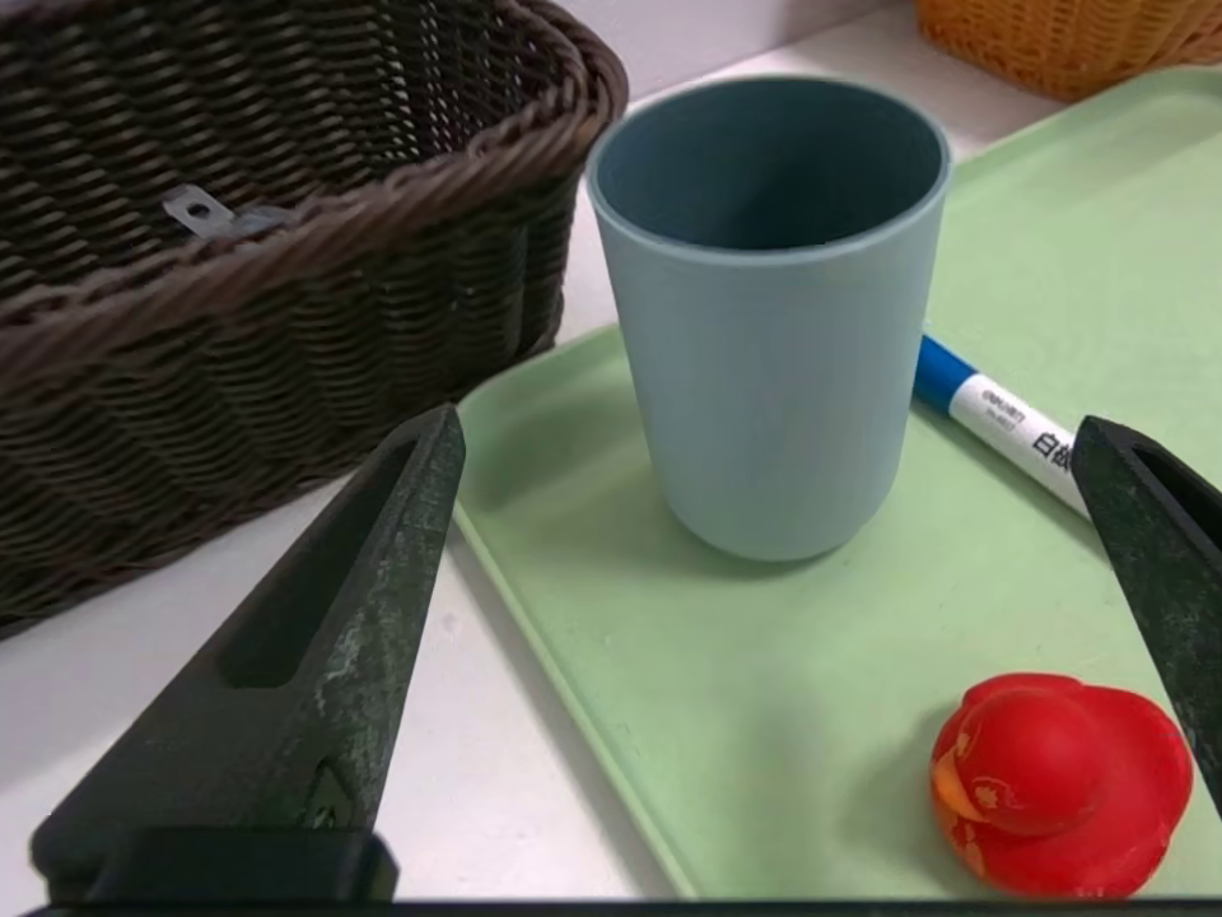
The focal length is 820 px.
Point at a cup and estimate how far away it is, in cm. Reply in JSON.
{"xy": [772, 317], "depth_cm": 15.3}
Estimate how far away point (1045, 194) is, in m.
0.329
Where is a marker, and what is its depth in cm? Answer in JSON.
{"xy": [1010, 426], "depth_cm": 23.4}
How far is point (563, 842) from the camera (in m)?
0.186
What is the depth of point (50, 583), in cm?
22.4
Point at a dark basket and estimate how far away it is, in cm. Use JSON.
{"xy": [205, 293], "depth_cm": 16.9}
